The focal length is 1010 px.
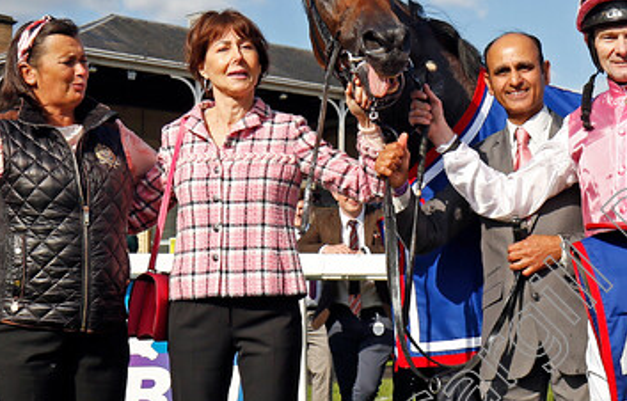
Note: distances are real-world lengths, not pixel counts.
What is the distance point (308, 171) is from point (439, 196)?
1.56ft

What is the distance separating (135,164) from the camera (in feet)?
12.3

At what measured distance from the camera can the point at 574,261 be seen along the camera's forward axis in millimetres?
3202

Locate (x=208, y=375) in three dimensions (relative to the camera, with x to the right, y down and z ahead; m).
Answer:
(-0.36, 0.60, 3.52)

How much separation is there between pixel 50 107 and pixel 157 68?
20.6m

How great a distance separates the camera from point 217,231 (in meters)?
3.52

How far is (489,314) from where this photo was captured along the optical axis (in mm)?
3514

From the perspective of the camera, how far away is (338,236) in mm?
9847

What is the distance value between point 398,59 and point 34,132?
1.23 meters

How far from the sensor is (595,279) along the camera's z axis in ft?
9.49

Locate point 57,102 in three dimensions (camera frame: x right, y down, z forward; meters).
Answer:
(-0.86, -0.33, 3.58)

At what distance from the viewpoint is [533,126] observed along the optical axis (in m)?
3.49

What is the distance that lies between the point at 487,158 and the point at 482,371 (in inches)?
29.5

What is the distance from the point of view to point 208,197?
3555 mm

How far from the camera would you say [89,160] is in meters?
3.52

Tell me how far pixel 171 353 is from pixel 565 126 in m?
1.58

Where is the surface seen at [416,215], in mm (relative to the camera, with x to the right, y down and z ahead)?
(356, 52, 3468)

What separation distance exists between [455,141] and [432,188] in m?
0.21
